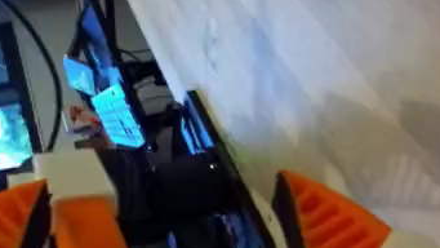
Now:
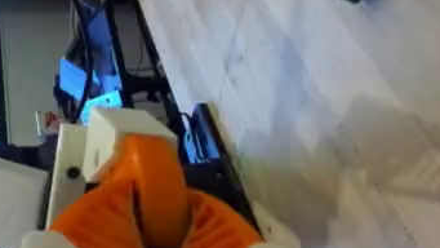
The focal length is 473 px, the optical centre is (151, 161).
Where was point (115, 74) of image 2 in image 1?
[114, 66]
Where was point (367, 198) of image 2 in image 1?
[349, 183]
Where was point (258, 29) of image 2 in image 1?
[225, 8]
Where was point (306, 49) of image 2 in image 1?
[270, 27]
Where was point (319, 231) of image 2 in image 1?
hidden
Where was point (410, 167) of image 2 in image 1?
[384, 148]
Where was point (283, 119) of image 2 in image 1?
[262, 102]
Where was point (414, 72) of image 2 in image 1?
[372, 44]
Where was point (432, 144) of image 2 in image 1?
[401, 122]
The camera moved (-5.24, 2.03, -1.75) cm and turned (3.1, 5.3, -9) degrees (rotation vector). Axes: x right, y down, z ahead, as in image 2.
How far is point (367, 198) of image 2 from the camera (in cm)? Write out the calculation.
Match in image 1: (349, 183)
Lens distortion: small
Corrected for the turn = (349, 183) rotated by (-3.1, -5.3, 9) degrees = (293, 234)
Parallax in x = 293 - 367 = -74 px
Pixels from centre = 293 - 151 = 142 px
Depth = (focal length * move right - pixels from centre * move ahead) / parallax = (473 * (-5.24) - 142 * (-1.75)) / (-74) = (-2478.52 - (-248.5)) / (-74) = -2230.02 / (-74) = 30.1 cm
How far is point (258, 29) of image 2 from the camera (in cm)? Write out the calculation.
Match in image 1: (225, 8)
Lens distortion: small
Corrected for the turn = (225, 8) rotated by (-3.1, -5.3, 9) degrees = (200, 47)
Parallax in x = 200 - 258 = -58 px
Pixels from centre = 200 - 151 = 49 px
Depth = (focal length * move right - pixels from centre * move ahead) / parallax = (473 * (-5.24) - 49 * (-1.75)) / (-58) = (-2478.52 - (-85.75)) / (-58) = -2392.77 / (-58) = 41.3 cm
